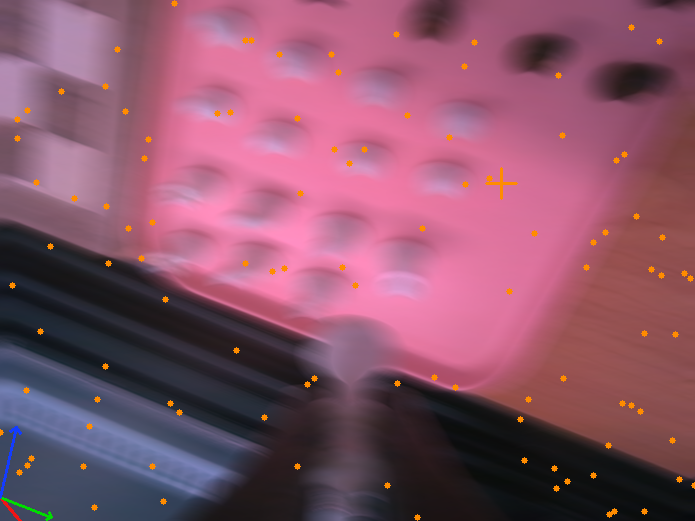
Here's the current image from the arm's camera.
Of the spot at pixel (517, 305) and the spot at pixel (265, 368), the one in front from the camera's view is the spot at pixel (517, 305).
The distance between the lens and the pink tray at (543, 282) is 21.6 cm.
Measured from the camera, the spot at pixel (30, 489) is 33.6 cm away.
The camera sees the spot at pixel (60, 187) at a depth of 21.6 cm.
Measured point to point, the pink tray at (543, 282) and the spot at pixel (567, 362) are 5.4 cm apart.
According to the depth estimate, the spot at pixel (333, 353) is 10.8 cm from the camera.
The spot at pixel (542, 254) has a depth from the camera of 21.3 cm.
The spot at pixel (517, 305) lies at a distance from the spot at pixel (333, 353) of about 14.8 cm.
